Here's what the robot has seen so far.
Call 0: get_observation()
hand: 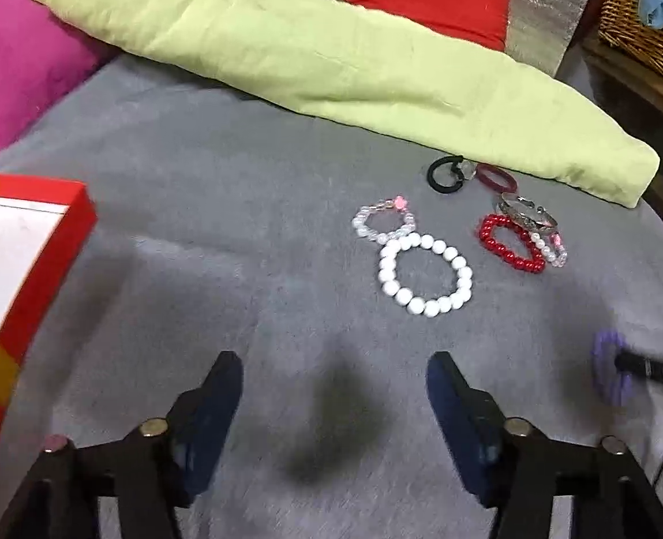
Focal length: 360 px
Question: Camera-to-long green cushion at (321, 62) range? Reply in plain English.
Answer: It's about 31.1 centimeters away.

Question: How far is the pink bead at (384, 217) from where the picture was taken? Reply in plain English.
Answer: Close to 26.2 centimeters.

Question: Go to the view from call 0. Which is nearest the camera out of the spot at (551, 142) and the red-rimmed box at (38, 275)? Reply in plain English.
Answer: The red-rimmed box at (38, 275) is in front.

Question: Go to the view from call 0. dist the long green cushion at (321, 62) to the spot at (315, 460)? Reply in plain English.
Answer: roughly 33.8 centimeters

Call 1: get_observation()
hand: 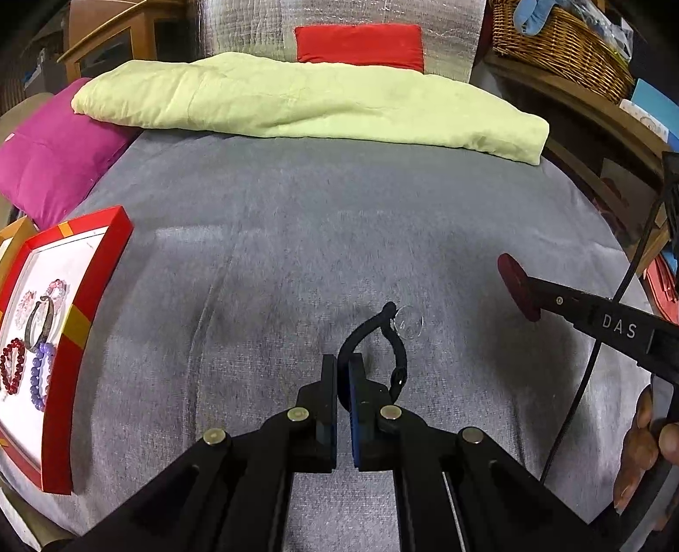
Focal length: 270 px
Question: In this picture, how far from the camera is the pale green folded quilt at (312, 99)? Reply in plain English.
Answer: The camera is 32.9 centimeters from the pale green folded quilt at (312, 99).

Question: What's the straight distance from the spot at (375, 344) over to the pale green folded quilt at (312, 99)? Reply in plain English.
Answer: Approximately 35.2 centimeters.

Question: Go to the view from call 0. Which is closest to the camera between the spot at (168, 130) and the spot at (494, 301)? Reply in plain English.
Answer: The spot at (494, 301).

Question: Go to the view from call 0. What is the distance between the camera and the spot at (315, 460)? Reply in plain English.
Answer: Roughly 14.5 centimeters from the viewpoint.

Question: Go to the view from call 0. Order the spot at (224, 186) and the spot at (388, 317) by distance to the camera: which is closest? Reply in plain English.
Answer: The spot at (388, 317).

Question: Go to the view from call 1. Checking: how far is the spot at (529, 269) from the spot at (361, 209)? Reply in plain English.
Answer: It's about 17.6 centimeters.

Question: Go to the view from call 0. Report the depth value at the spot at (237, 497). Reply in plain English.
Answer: The camera is 12.7 centimeters from the spot at (237, 497).

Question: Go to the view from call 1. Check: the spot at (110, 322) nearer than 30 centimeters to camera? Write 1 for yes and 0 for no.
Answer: 1

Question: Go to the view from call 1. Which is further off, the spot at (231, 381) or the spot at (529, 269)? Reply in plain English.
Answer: The spot at (529, 269), by depth.

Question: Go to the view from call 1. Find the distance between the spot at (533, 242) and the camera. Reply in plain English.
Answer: 24.0 centimeters from the camera.

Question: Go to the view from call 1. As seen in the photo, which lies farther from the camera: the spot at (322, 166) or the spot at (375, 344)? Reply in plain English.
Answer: The spot at (322, 166) is further.

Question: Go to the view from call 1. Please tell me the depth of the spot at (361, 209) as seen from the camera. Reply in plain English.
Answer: 24.4 centimeters, roughly.

